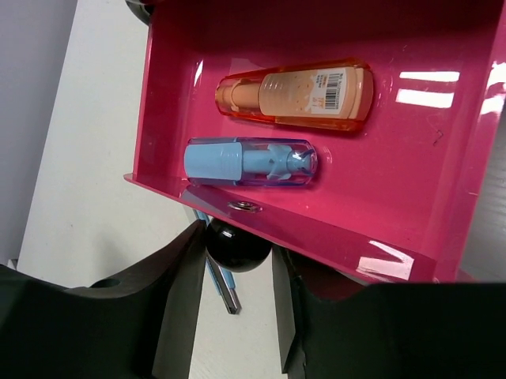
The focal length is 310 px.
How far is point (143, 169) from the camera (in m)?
0.186
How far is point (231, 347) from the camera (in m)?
0.243
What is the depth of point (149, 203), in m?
0.347
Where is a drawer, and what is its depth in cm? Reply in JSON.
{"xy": [411, 181], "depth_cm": 10.9}
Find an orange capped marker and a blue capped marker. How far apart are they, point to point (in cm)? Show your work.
Orange capped marker: at (296, 95), depth ≈ 13.0 cm
Blue capped marker: at (249, 162), depth ≈ 13.8 cm
Offset in the image plane ≈ 3.4 cm
Depth offset = 13.8 - 13.0 = 0.8 cm
Total distance = √(offset in the image plane² + depth offset²) = √(3.4² + 0.8²) = 3.5 cm
